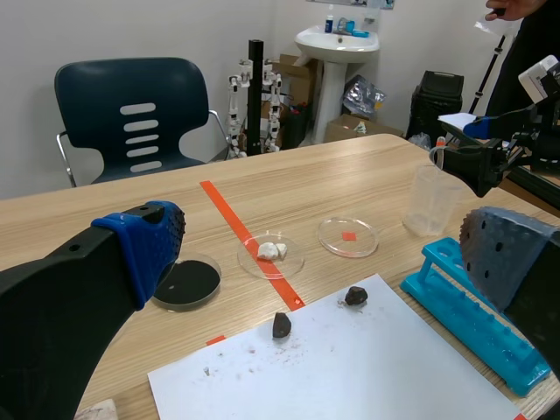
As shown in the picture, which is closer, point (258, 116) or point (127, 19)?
point (127, 19)

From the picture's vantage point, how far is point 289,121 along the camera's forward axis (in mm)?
2303

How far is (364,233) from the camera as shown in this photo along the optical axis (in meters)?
0.544

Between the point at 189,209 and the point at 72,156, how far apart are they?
32.54 inches

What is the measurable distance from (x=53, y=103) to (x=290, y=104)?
65.17 inches

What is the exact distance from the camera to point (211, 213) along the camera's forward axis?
0.552 meters

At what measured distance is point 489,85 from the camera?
2231 mm

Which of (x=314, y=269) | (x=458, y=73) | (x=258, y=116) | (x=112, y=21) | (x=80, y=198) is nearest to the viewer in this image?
(x=314, y=269)

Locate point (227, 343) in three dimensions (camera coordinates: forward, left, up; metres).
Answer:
(0.363, 0.058, -0.135)

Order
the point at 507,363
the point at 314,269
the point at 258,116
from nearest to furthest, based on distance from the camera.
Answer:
the point at 507,363
the point at 314,269
the point at 258,116

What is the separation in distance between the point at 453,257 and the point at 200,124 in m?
1.022

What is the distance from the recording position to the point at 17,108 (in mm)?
942

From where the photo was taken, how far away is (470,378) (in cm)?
35.4

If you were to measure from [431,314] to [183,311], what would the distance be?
29.8cm

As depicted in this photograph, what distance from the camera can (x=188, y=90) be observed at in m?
1.107

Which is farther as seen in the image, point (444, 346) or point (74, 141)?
point (74, 141)

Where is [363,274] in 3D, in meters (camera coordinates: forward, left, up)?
(0.469, -0.110, -0.079)

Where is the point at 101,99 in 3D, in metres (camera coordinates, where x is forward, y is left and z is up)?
(0.980, 0.520, 0.337)

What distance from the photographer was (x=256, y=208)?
573 mm

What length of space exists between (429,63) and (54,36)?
2215 mm

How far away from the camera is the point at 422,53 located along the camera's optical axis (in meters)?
2.324

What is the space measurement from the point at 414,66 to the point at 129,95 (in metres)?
2.050

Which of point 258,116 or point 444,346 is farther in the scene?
point 258,116
